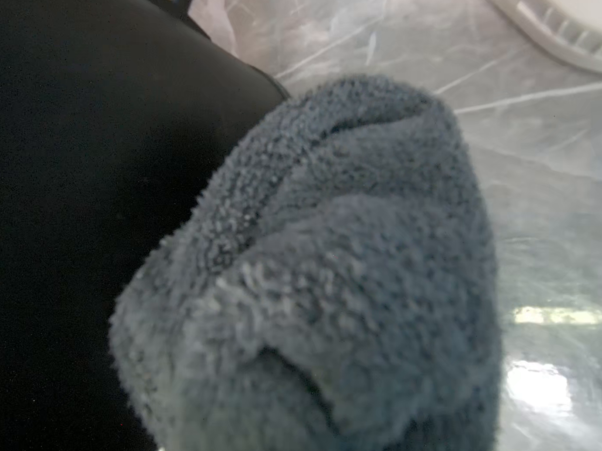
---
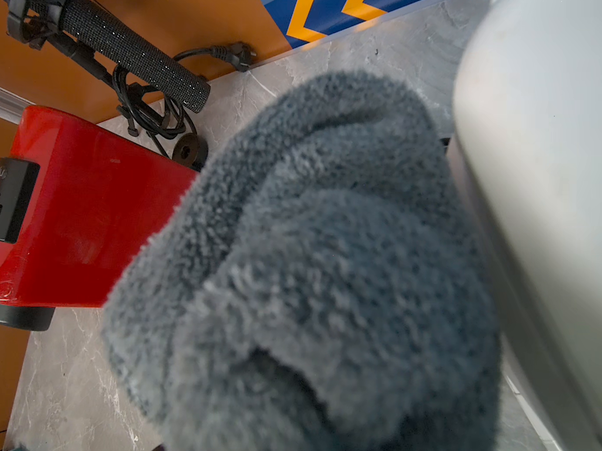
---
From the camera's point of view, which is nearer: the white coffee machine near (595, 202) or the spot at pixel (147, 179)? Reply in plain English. That's the white coffee machine near (595, 202).
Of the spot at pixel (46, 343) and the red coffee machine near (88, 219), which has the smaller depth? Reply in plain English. That would be the red coffee machine near (88, 219).
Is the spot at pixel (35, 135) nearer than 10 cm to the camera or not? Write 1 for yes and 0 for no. 0
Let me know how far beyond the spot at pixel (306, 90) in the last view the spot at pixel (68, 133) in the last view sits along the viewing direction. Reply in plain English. The gap is 22.8 cm.
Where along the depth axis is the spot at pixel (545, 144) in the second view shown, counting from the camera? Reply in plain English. The spot at pixel (545, 144) in the second view shown sits about 4.4 cm away.
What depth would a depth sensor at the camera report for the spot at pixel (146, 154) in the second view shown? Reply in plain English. The spot at pixel (146, 154) in the second view shown sits about 34.9 cm away.
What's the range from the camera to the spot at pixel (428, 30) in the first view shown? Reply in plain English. About 10.8 cm from the camera.
